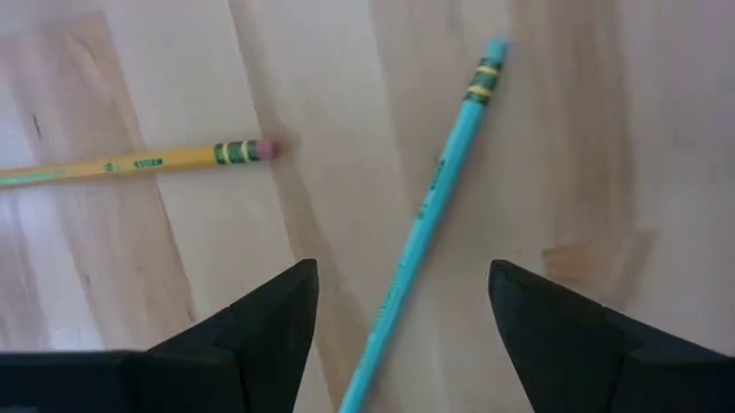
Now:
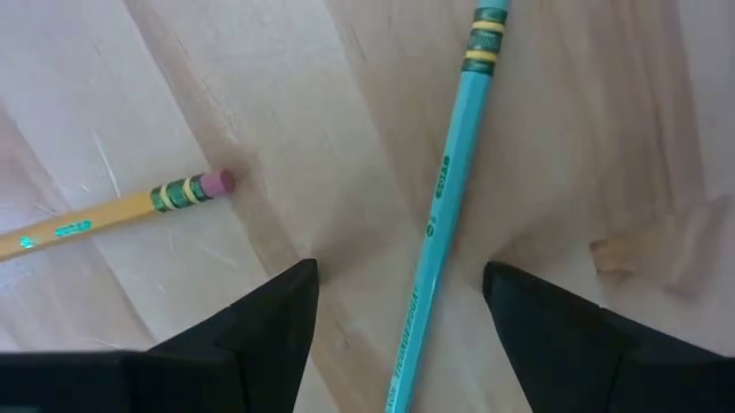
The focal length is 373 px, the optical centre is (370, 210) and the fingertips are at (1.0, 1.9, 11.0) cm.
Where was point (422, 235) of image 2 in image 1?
[414, 217]
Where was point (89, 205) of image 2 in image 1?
[162, 148]
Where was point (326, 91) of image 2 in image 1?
[360, 95]
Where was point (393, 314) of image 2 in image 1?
[381, 278]
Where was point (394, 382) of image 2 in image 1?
[370, 337]
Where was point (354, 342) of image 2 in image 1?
[345, 299]
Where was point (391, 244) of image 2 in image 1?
[388, 222]
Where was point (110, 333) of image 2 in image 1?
[150, 267]
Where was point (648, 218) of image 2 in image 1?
[591, 238]
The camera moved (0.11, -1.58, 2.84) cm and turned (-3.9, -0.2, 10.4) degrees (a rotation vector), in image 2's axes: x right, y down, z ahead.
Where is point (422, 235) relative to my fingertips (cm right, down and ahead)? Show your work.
In image 1: (414, 217)
Lens distortion: small
With the camera's turn undone = (414, 217) rotated by (3.9, 0.2, -10.4) degrees = (414, 184)
Parallax in y = 184 − 235 = -51 px
Pixels from centre = 184 − 210 = -26 px
Depth = (focal length × move down − pixels from centre × move ahead) / parallax = (373 × (-1.58) − (-26) × 2.84) / (-51) = (-589.34 − (-73.84)) / (-51) = -515.5 / (-51) = 10.1 cm
Right of the camera = (x − centre x) × depth / focal length = (422 − 370) × 10.1 / 373 = 1.4 cm
Down from the camera = (y − centre y) × depth / focal length = (235 − 210) × 10.1 / 373 = 0.7 cm
Offset = (right, down, depth) − fingertips = (1.4, 0.7, 10.1) − (1.0, 1.9, 11.0) = (0.4, -1.2, -0.9) cm
Would the fingertips close on that exact spot? maybe
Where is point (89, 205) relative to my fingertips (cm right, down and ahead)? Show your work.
In image 1: (162, 148)
Lens distortion: small
With the camera's turn undone = (162, 148) rotated by (3.9, 0.2, -10.4) degrees = (151, 161)
Parallax in x = 151 − 89 = 62 px
Pixels from centre = 151 − 370 = -219 px
Depth = (focal length × move right − pixels from centre × move ahead) / parallax = (373 × 0.11 − (-219) × 2.84) / 62 = (41.03 − (-621.96)) / 62 = 662.99 / 62 = 10.7 cm
Right of the camera = (x − centre x) × depth / focal length = (89 − 370) × 10.7 / 373 = -8.1 cm
Down from the camera = (y − centre y) × depth / focal length = (205 − 210) × 10.7 / 373 = -0.1 cm
Offset = (right, down, depth) − fingertips = (-8.1, -0.1, 10.7) − (1.0, 1.9, 11.0) = (-9.1, -2.0, -0.3) cm
Would the fingertips close on that exact spot? no
